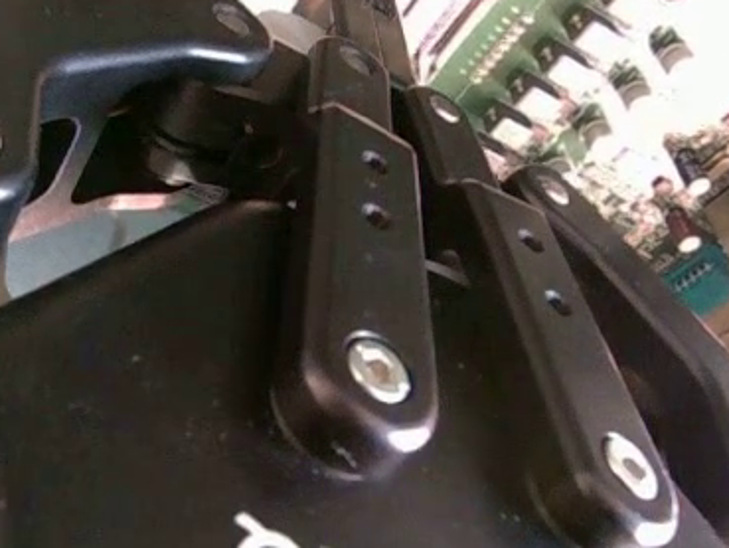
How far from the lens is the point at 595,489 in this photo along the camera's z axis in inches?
2.71

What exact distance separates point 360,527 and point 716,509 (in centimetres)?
4.9

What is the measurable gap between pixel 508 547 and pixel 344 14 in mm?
100

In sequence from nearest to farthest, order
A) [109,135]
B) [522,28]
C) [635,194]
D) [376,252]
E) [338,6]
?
[376,252] → [109,135] → [338,6] → [522,28] → [635,194]

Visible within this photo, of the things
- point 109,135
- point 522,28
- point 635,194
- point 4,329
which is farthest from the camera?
point 635,194

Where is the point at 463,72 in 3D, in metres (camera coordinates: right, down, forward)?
(0.025, -0.051, 0.205)

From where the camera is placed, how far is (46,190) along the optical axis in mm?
98

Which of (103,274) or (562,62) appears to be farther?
(562,62)

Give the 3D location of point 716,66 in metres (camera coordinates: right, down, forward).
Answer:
(0.087, -0.052, 0.208)

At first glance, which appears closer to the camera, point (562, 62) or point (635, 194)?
point (562, 62)

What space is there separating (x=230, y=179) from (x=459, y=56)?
0.354ft

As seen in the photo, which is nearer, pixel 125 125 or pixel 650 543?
pixel 650 543

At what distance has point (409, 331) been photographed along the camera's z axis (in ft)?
0.241

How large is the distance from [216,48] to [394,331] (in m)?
0.049

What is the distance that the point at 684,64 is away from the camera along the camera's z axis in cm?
19.9

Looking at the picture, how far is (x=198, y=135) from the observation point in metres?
0.107

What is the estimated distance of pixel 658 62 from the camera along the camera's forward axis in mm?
204

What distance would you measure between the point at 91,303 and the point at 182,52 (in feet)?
0.146

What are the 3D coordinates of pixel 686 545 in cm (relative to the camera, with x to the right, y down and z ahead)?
(3.0, 2.6, 7.9)

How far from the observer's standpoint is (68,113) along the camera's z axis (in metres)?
0.089

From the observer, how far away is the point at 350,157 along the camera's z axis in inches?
3.61

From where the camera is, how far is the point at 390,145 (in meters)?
0.099

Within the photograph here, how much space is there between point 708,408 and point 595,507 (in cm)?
3.5
